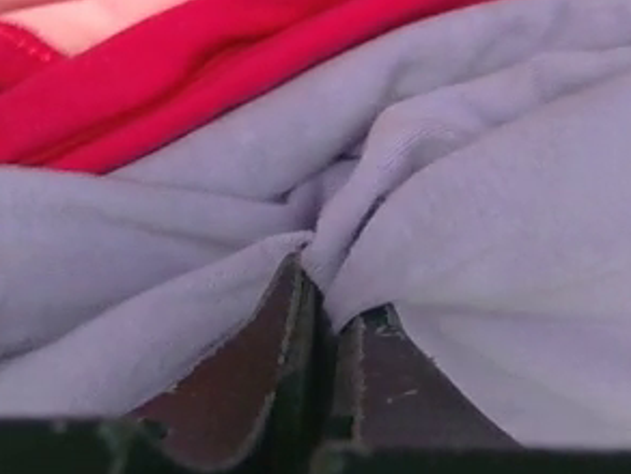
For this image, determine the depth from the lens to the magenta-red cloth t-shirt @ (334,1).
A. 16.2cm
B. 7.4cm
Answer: A. 16.2cm
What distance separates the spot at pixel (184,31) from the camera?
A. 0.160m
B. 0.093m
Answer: A. 0.160m
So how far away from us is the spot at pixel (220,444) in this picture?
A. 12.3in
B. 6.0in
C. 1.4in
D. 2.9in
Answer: D. 2.9in
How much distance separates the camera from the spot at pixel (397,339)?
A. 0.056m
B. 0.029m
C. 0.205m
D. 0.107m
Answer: D. 0.107m
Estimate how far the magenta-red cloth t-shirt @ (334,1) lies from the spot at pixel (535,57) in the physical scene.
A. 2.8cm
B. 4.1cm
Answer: B. 4.1cm
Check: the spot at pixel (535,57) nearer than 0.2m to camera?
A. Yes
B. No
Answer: A. Yes
